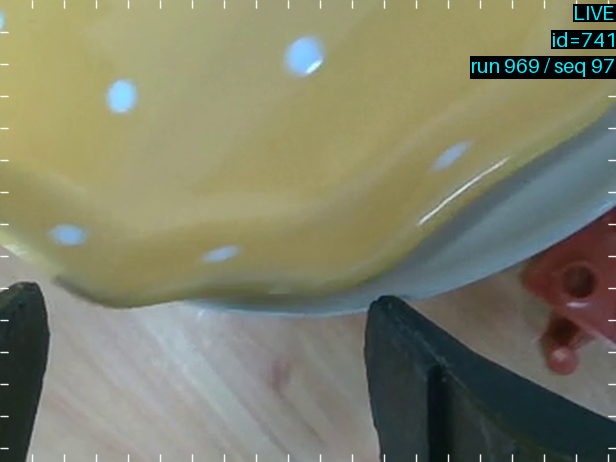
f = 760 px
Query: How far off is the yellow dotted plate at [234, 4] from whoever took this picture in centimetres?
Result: 15.8 cm
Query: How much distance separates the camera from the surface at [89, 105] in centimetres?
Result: 17.0 cm
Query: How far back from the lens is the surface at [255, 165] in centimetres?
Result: 16.1 cm
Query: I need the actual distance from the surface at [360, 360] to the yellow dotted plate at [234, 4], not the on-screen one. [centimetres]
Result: 9.9 cm
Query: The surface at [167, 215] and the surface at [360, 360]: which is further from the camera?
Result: the surface at [360, 360]
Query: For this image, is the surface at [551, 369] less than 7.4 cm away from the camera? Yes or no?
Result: no
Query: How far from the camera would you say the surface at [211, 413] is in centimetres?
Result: 21.5 cm
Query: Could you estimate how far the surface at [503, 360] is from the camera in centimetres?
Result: 19.9 cm
